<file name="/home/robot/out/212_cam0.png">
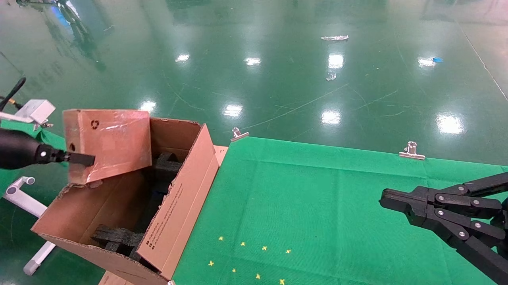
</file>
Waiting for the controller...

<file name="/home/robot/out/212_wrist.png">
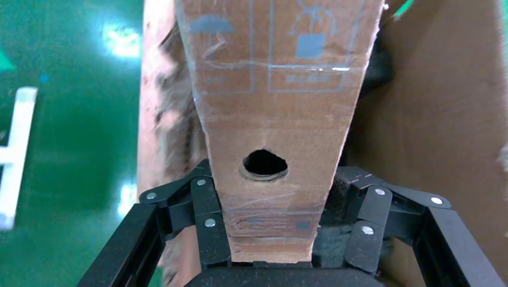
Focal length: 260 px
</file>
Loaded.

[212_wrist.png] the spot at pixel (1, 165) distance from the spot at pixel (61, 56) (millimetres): 177
